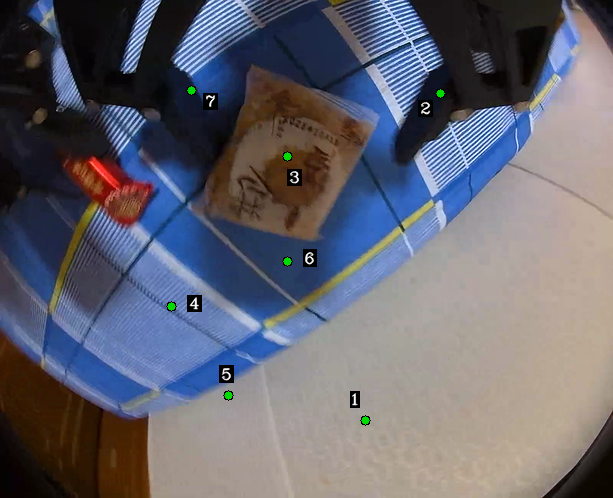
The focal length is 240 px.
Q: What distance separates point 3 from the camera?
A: 10.8 centimetres
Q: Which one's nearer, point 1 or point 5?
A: Point 1
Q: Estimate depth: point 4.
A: 15.1 centimetres
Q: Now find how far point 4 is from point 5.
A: 17.5 centimetres
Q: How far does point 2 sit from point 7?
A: 9.8 centimetres
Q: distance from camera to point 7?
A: 7.6 centimetres
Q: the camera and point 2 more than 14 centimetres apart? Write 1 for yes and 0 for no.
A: 0
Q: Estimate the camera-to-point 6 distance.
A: 15.7 centimetres
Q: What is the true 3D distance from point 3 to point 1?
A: 19.6 centimetres
